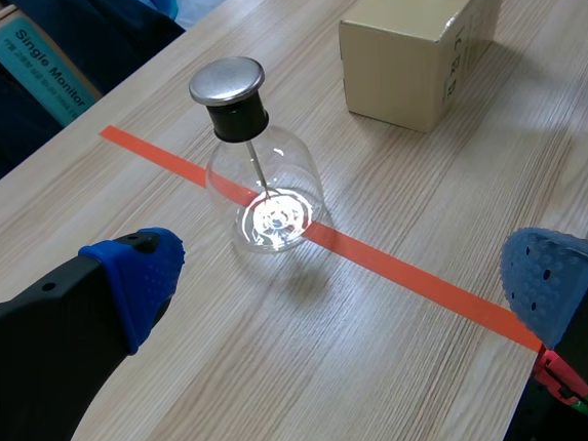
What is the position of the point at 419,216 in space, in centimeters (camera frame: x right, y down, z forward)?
(11.0, -0.3, 35.0)

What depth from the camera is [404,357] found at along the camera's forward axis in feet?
0.932

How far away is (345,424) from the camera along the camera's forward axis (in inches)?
10.55

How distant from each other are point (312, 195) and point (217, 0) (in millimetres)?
2095

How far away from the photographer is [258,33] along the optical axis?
58.7cm

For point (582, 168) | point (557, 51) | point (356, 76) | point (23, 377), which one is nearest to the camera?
point (23, 377)

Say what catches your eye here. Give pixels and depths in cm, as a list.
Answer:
- electroscope (259, 174): 30.5 cm

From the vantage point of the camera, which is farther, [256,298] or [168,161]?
[168,161]

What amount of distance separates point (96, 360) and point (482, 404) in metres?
0.255

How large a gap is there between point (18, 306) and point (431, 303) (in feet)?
0.933

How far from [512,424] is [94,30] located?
2.263 feet

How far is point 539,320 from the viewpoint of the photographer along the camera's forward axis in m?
0.091

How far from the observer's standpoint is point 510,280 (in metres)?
0.101

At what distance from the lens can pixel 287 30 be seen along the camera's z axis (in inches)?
22.59

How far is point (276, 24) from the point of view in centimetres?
59.0

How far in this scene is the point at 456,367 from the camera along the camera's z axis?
10.72 inches

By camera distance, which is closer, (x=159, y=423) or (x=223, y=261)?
(x=159, y=423)

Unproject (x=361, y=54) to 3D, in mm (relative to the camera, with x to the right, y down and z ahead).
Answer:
(64, -155, 378)
